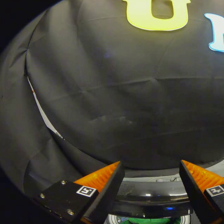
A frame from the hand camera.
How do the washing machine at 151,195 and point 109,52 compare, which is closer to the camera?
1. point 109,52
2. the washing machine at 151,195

2.

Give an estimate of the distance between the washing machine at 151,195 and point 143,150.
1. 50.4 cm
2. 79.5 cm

1.

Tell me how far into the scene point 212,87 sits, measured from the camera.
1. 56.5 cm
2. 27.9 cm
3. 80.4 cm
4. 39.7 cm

4.

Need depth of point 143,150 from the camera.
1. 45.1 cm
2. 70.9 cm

2.

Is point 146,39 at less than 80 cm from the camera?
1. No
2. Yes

2.

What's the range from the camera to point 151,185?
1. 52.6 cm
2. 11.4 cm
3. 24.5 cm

3.

